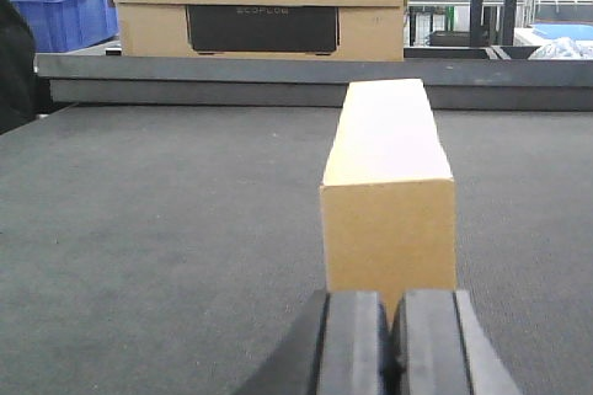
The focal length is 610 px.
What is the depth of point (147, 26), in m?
1.00
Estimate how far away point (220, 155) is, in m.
0.76
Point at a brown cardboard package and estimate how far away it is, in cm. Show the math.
Position in the image: (386, 191)
Opposite edges: (322, 205), (454, 196)
Span in pixels = √((454 - 322)² + (205 - 196)²) = 132 px
Physical span ≈ 4.4 cm
Distance from the camera = focal length × physical span / span in pixels = 610 × 4.4 / 132 = 20.3 cm
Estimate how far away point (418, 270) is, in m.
0.20
